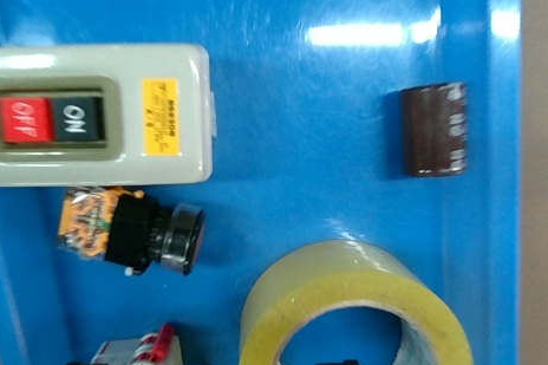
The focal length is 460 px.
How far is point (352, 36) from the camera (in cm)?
22.5
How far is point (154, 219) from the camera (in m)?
0.22
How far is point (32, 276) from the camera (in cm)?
23.8
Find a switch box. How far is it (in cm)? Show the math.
Location: (63, 115)
Endpoints: (85, 45), (87, 184)
Size in pixels = √((87 - 85)² + (184 - 45)²) = 139 px
Physical size ≈ 5.5 cm
Depth = focal length · physical size / size in pixels = 460 · 5.5 / 139 = 18.2 cm
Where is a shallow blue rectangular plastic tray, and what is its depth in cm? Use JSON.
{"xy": [415, 2], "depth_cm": 22.1}
